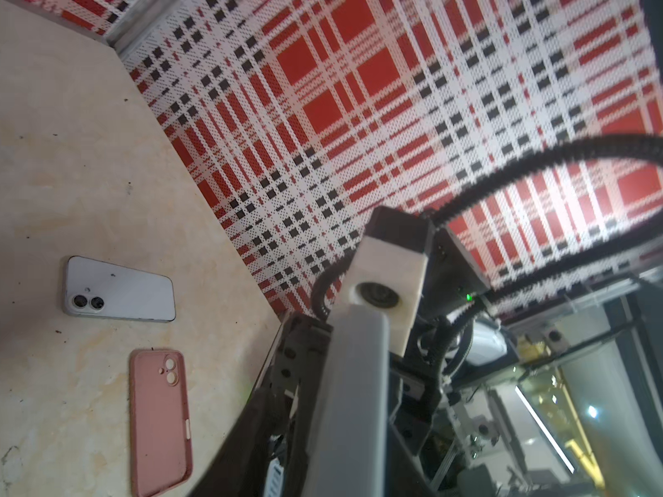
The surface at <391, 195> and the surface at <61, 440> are 26 inches apart.
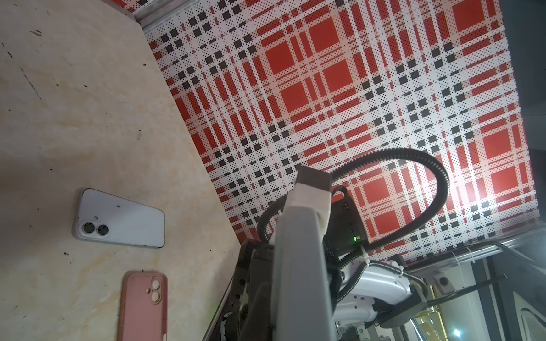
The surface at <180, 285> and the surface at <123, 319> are 5 inches apart.
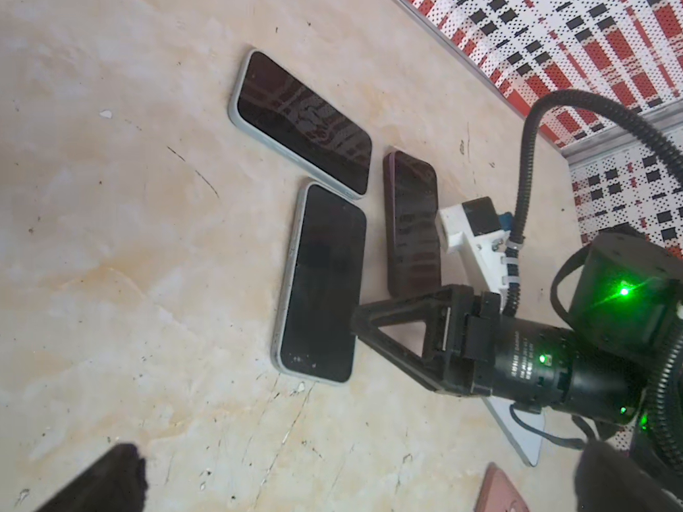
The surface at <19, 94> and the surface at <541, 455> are 24 inches apart.
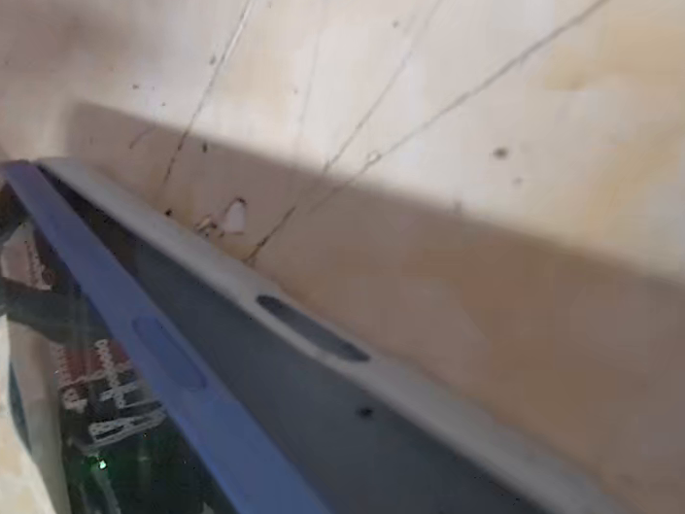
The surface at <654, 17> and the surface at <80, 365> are 3 inches apart.
